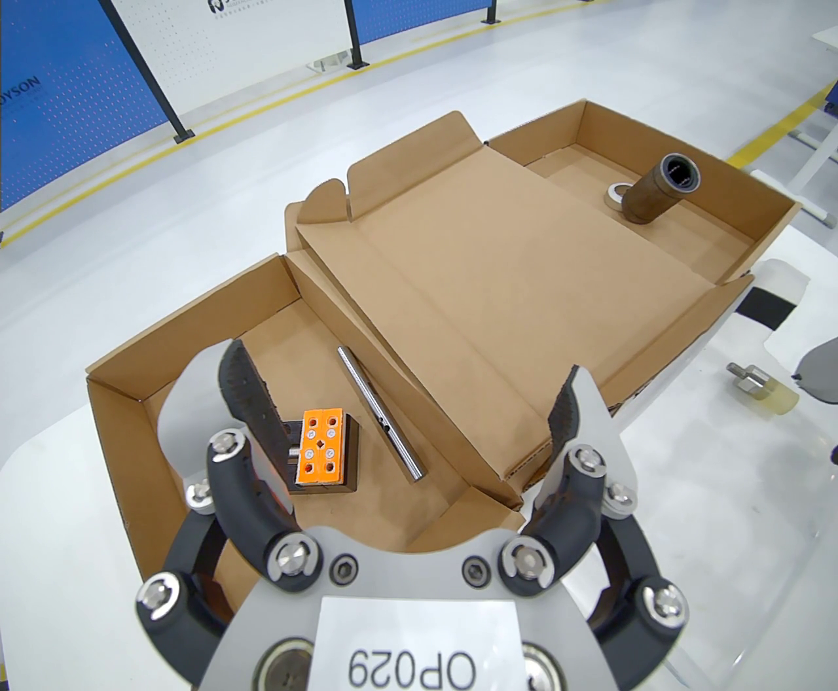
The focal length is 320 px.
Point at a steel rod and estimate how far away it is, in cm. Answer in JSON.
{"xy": [380, 413], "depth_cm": 28.7}
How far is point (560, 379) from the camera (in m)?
0.243
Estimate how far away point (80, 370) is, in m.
1.217
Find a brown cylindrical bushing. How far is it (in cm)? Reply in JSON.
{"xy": [662, 186], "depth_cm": 33.8}
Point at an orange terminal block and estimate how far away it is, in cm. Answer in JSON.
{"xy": [320, 447], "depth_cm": 23.7}
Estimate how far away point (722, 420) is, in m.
0.268
